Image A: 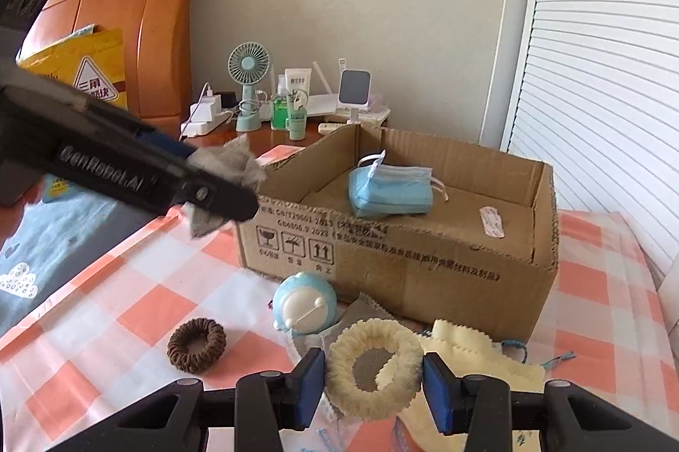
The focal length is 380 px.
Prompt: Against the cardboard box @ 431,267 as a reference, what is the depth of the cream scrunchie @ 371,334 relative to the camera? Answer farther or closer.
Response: Closer.

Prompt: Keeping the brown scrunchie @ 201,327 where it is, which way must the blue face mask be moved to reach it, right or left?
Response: Left.

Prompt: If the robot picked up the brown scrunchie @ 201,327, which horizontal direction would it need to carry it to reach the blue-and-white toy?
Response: Right.

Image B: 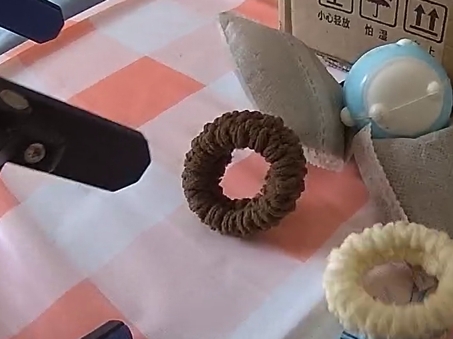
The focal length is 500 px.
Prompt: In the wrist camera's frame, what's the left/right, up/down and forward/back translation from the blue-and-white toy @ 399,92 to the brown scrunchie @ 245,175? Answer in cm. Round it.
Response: 6 centimetres to the left / 3 centimetres down / 2 centimetres forward.

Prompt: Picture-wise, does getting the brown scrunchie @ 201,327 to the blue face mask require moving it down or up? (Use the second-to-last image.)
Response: Up.

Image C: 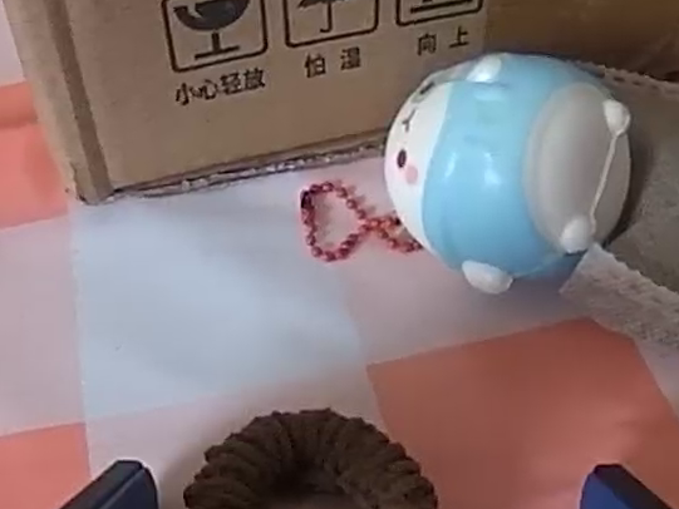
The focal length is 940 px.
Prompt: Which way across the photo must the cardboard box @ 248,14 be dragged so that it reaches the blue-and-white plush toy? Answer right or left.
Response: Right.

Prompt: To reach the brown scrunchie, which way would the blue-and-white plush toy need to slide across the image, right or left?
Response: Left.

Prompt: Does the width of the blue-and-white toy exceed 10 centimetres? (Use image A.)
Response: Nope.

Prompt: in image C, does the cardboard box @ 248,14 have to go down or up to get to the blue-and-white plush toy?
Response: Down.

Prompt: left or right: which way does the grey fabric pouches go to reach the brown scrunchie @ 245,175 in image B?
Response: Left.

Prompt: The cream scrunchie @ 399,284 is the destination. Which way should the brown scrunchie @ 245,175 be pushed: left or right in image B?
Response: Right.

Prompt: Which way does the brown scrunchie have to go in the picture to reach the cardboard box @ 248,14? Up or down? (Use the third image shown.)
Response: Up.

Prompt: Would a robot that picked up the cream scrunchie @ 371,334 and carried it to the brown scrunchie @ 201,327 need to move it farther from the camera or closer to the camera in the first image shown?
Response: Farther.

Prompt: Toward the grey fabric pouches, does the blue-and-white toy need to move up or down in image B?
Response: Down.

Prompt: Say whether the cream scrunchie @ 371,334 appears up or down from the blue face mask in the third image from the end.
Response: Down.

